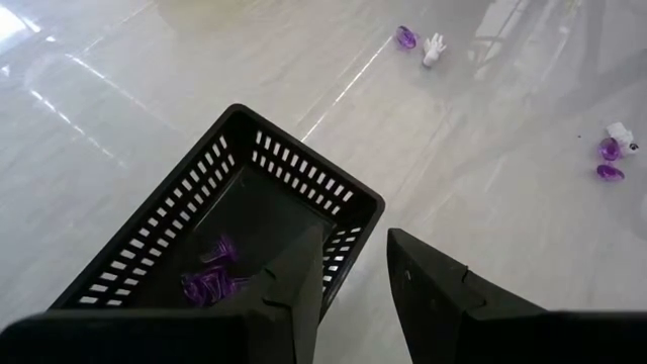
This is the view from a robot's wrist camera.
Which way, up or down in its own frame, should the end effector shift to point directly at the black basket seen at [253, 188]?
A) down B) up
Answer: A) down
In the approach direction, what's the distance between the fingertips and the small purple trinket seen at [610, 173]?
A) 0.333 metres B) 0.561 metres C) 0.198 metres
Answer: C) 0.198 metres
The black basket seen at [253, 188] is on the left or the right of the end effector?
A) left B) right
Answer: A) left
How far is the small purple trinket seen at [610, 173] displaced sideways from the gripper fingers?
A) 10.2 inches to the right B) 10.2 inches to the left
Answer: A) 10.2 inches to the right
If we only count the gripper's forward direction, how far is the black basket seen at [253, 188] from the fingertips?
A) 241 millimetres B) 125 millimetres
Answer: B) 125 millimetres
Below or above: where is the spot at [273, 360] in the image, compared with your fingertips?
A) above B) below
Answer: B) below
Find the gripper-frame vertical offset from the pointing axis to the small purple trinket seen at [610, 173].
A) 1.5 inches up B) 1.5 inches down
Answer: B) 1.5 inches down
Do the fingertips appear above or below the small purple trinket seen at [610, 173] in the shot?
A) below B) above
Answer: A) below
